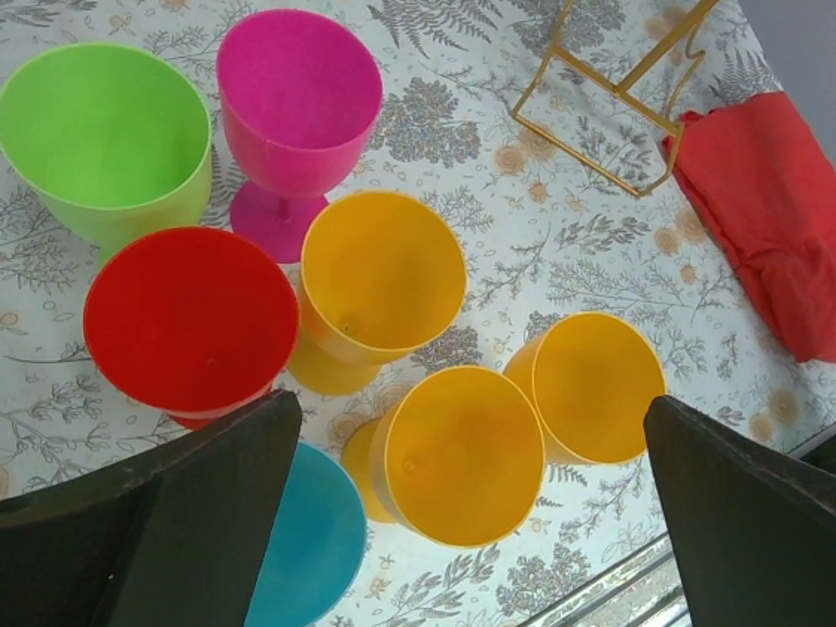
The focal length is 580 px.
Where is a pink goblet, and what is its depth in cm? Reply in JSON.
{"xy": [299, 79], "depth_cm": 33.8}
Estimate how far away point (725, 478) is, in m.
0.103
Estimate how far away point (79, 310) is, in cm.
37.5
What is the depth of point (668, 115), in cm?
60.9
